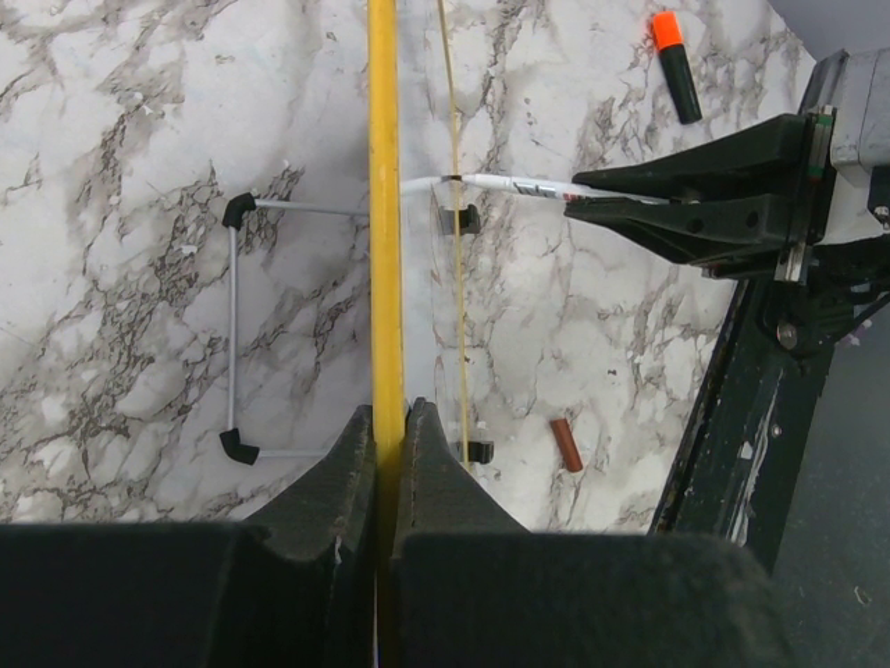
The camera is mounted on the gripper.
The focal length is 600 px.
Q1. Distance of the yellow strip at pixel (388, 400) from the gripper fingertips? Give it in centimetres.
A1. About 3.3 centimetres from the yellow strip at pixel (388, 400).

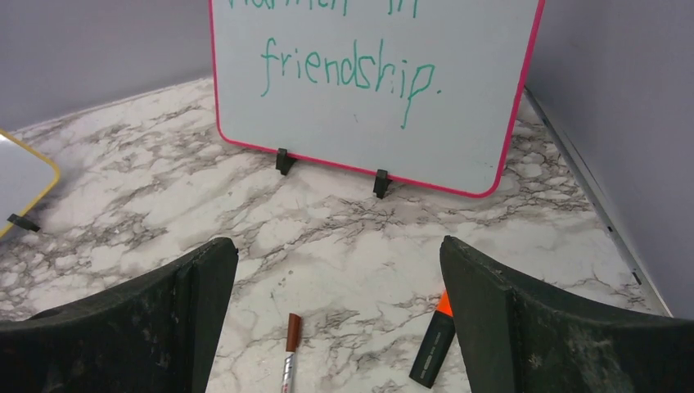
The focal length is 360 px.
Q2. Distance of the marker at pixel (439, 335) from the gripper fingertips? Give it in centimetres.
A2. About 26.5 centimetres from the marker at pixel (439, 335).

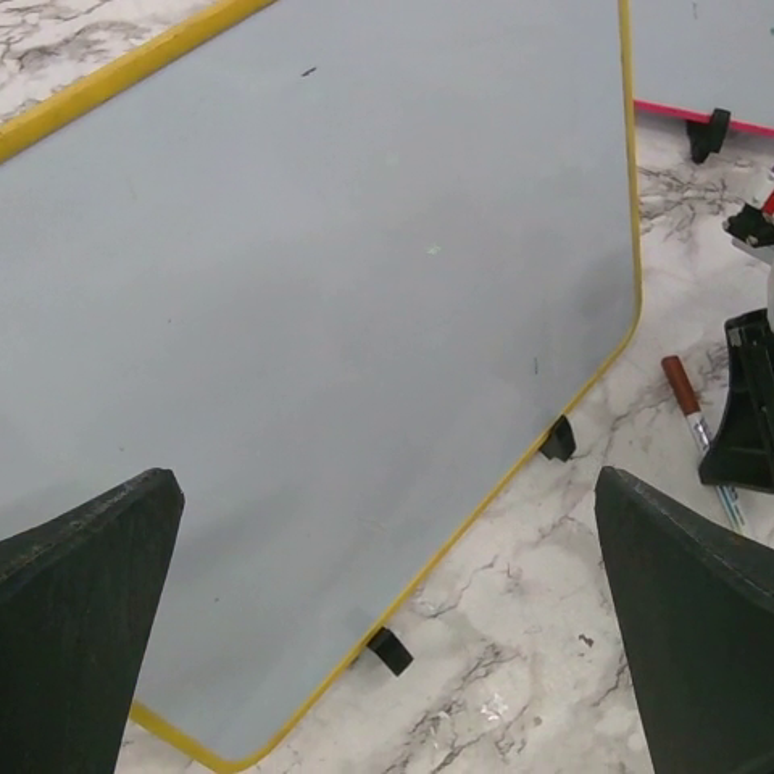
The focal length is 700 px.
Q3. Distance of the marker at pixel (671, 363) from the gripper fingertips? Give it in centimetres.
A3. About 36.9 centimetres from the marker at pixel (671, 363).

